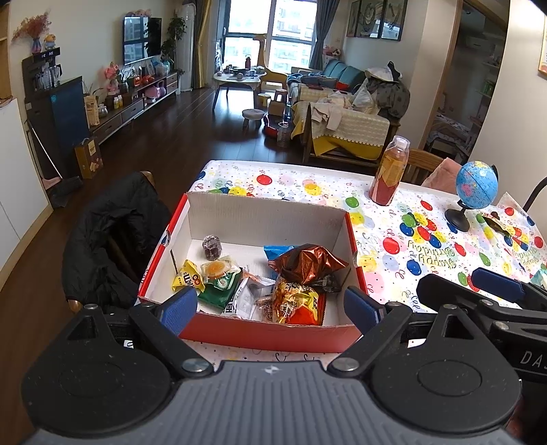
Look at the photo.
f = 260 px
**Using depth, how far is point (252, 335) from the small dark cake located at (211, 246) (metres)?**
0.19m

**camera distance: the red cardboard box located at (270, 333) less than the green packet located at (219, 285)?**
yes

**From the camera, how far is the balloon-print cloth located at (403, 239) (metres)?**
0.54m

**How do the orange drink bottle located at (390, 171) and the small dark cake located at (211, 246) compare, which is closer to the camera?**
the small dark cake

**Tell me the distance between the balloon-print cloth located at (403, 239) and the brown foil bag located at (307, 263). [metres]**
0.32m

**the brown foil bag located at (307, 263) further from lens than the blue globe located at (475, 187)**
no

